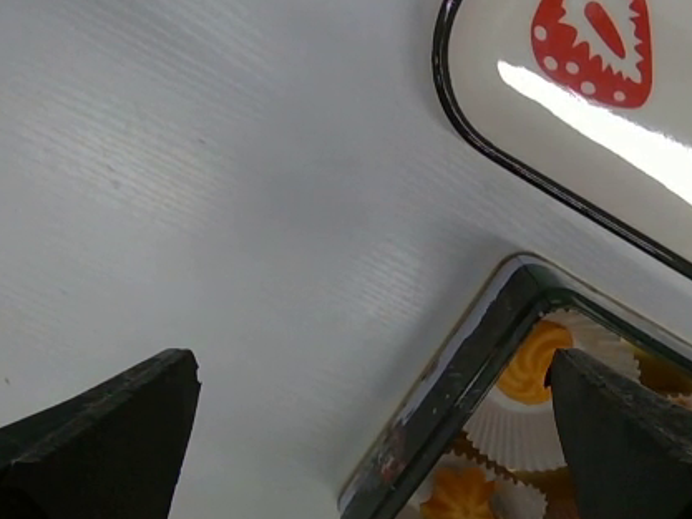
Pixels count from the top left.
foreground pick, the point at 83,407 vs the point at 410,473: The point at 83,407
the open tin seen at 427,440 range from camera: 0.267 m
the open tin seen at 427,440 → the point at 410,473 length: 0.016 m
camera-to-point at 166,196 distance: 0.274 m
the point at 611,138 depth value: 0.264 m
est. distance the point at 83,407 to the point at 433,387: 0.200 m
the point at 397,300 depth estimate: 0.294 m
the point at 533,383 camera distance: 0.292 m
